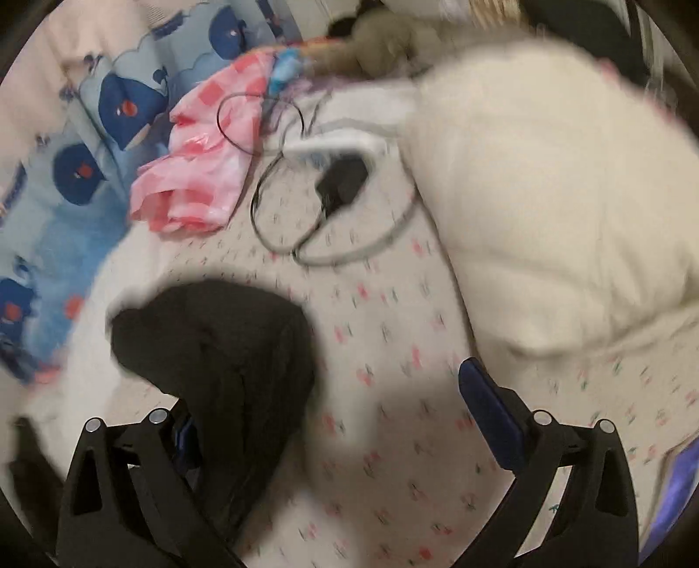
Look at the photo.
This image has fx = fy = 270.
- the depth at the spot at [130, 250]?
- approximately 15.0 in
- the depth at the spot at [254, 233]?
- approximately 10.4 in
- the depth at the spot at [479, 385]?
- approximately 3.5 in
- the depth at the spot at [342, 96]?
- approximately 10.9 in
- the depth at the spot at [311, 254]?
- approximately 8.2 in
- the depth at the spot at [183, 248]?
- approximately 12.2 in
